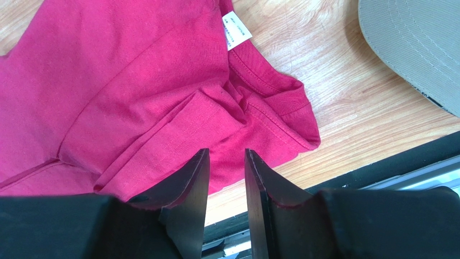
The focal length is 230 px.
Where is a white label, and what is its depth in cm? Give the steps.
Pixel: (237, 31)
Endpoints: (223, 15), (240, 43)
Span in the image = sqrt((240 - 223)^2 + (43 - 15)^2) = 33 px
Real span ≈ 2.5 cm
Distance from the camera = focal length * real span / span in the image = 230 * 2.5 / 33 = 17.4 cm
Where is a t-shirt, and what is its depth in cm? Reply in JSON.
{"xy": [130, 92], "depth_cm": 21.8}
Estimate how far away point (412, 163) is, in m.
0.234
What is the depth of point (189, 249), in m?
0.075
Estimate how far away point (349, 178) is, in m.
0.241
